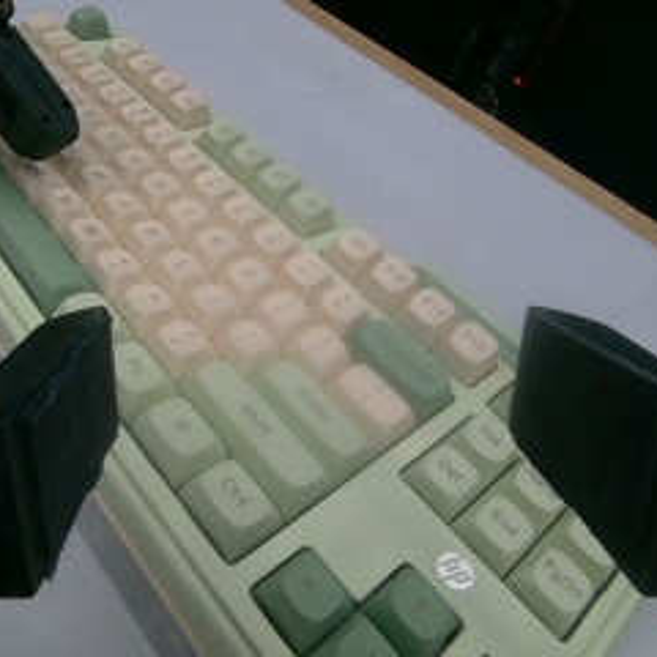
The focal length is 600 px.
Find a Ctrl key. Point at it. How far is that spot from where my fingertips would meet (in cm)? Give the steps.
Where the fingertips would meet: pixel (314, 363), depth ≈ 11.2 cm
Ctrl key: pixel (234, 513), depth ≈ 14.7 cm
Forward = object depth - fingertip depth = 14.7 - 11.2 = 3.5 cm
Right of the fingertips ≈ -1.7 cm
Down from the fingertips ≈ 3.9 cm
Distance = sqrt(forward^2 + right^2 + down^2) = sqrt(3.5^2 + (-1.7)^2 + 3.9^2) = 5.5 cm
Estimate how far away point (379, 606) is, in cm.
14.1
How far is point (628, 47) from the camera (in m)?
1.552
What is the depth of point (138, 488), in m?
0.153
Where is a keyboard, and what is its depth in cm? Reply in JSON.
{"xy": [343, 524], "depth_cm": 15.7}
